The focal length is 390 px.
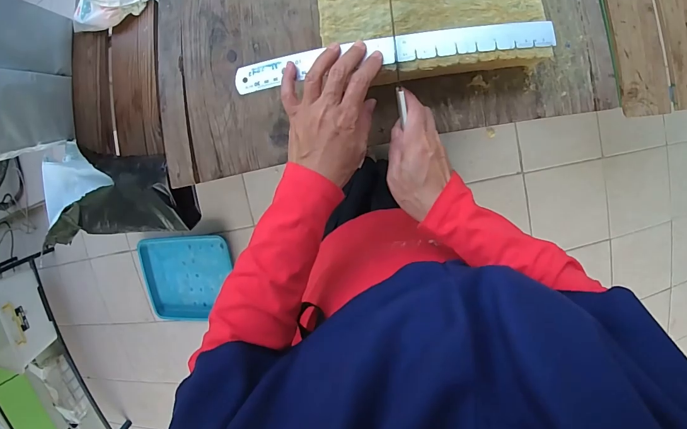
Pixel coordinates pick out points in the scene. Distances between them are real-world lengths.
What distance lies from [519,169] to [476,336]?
101.9 centimetres

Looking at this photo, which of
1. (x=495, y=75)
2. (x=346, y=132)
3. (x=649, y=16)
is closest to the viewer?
(x=346, y=132)

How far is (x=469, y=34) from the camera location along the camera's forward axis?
33.1cm

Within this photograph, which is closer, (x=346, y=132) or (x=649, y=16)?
(x=346, y=132)

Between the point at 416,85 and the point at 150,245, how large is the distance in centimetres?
123.0

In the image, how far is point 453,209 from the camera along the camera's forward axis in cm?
35.3

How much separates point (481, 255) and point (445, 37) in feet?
0.696

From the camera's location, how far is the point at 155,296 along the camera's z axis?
53.39 inches

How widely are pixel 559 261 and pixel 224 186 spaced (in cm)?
116.6

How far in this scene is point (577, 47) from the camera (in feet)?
1.234

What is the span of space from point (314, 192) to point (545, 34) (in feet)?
0.902

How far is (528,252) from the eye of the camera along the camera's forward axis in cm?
32.8

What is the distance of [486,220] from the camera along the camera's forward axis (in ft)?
1.125

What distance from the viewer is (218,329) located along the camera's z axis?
1.060 ft

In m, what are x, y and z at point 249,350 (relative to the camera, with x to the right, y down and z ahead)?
(-0.083, 0.110, 0.302)

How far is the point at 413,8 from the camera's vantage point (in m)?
0.333

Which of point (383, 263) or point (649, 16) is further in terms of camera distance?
point (649, 16)

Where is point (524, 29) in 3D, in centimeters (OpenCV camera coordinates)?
(17.1, -18.5, 32.0)

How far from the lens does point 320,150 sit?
0.342 m

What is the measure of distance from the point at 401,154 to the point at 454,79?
12.7cm

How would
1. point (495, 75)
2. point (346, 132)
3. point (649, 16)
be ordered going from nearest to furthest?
1. point (346, 132)
2. point (495, 75)
3. point (649, 16)

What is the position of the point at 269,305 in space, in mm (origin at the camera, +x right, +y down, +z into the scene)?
(-68, 79, 331)
